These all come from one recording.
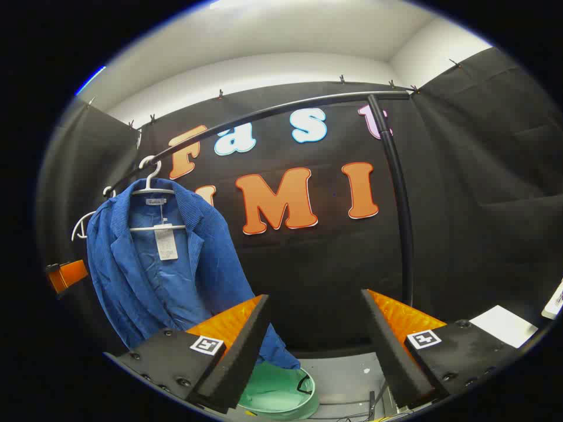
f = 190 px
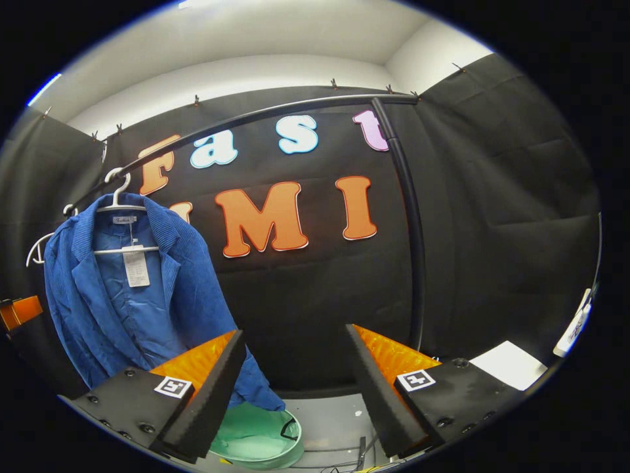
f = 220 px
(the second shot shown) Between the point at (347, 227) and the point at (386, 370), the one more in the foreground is the point at (386, 370).
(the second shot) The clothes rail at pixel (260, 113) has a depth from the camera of 239 millimetres.
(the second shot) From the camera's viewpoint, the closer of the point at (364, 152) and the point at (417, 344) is the point at (417, 344).
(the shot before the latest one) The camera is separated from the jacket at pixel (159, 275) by 389 millimetres.
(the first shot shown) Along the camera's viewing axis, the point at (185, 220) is 392 millimetres out.
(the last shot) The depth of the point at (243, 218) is 846 millimetres.
